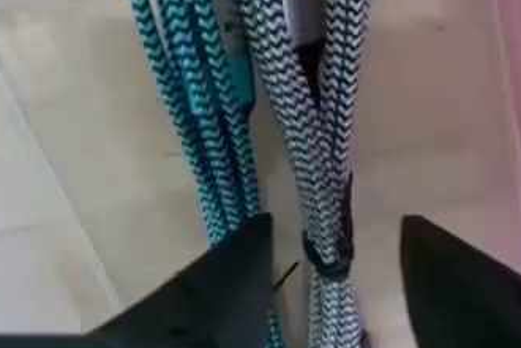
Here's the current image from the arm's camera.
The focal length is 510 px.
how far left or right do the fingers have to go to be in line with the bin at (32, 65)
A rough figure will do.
About 7cm left.
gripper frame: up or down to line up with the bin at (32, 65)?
Move up.
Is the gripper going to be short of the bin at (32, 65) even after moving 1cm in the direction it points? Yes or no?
yes
